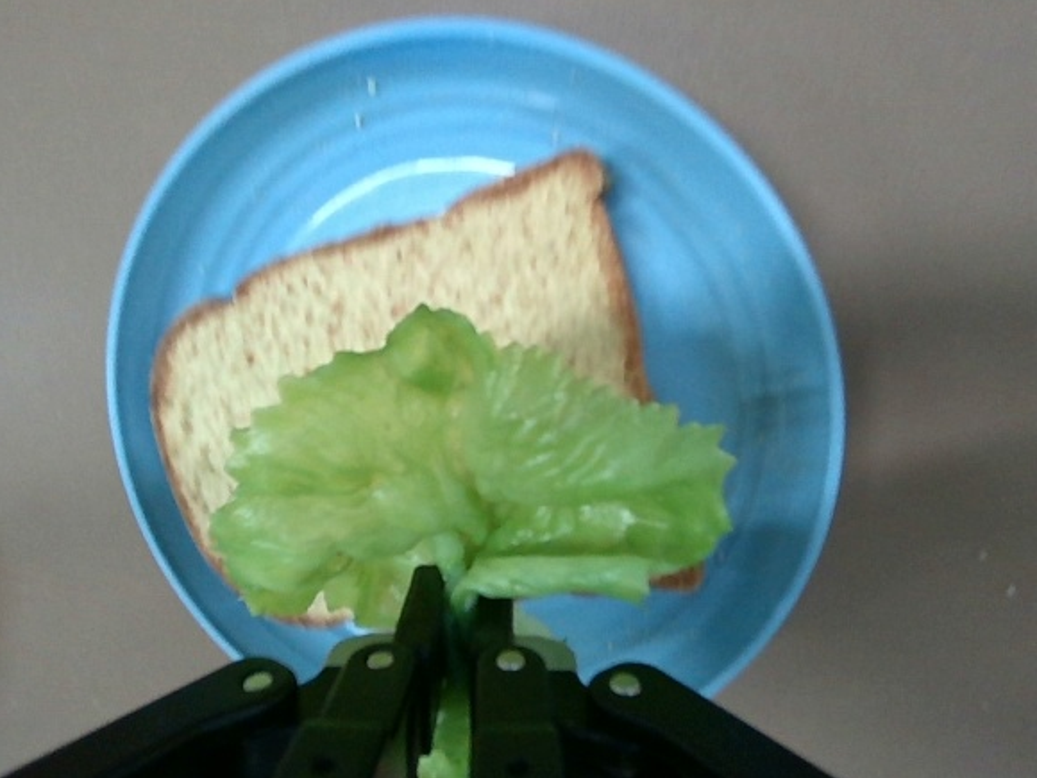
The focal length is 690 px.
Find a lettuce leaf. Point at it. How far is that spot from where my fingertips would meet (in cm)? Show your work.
Where the fingertips would meet: pixel (466, 610), depth ≈ 16.4 cm
Lettuce leaf: pixel (449, 449), depth ≈ 14.4 cm
Forward = object depth - fingertip depth = 14.4 - 16.4 = -2.0 cm
Right of the fingertips ≈ -0.2 cm
Down from the fingertips ≈ -4.1 cm
Total distance = √(forward² + right² + down²) = √((-2.0)² + (-0.2)² + (-4.1)²) = 4.6 cm
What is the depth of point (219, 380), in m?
0.197
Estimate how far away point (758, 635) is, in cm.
17.2
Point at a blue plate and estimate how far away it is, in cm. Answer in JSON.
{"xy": [367, 131], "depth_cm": 18.1}
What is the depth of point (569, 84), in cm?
16.5
